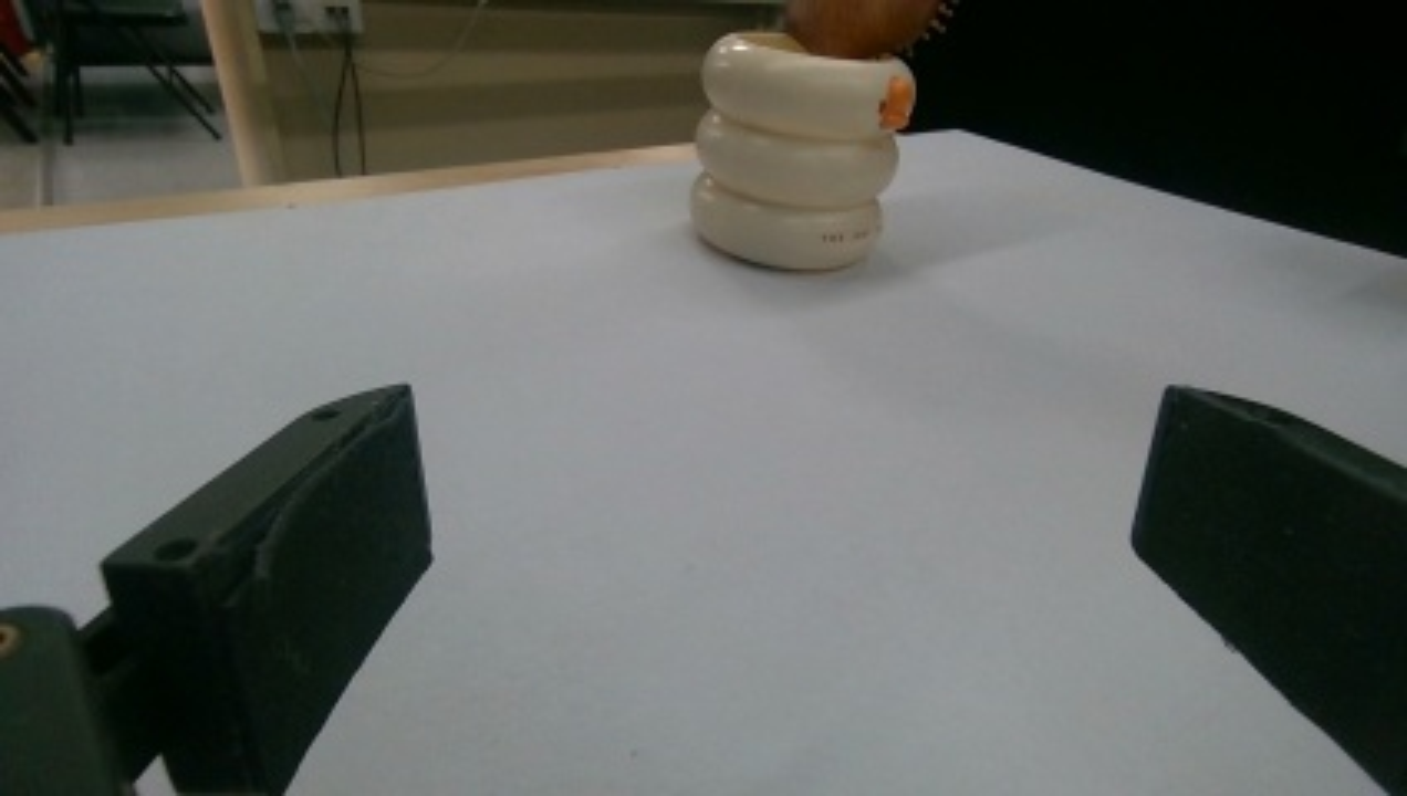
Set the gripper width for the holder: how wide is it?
roughly 9.7 cm
